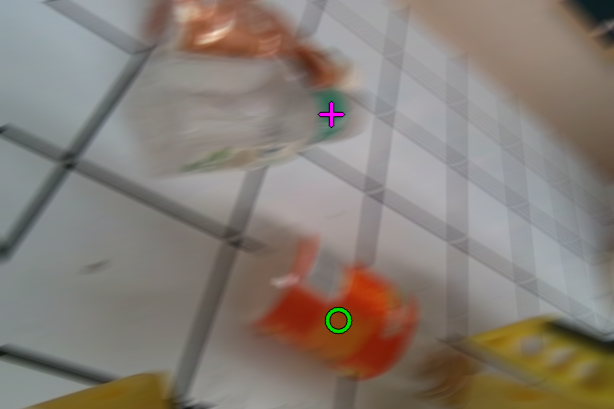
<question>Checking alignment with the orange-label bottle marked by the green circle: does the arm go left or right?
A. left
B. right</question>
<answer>B</answer>
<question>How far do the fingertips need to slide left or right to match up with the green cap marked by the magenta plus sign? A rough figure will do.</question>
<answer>1 centimeter to the right.</answer>
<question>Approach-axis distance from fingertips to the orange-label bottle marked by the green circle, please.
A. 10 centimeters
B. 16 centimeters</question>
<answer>A</answer>
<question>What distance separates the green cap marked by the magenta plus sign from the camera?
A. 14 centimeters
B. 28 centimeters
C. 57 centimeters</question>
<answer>B</answer>
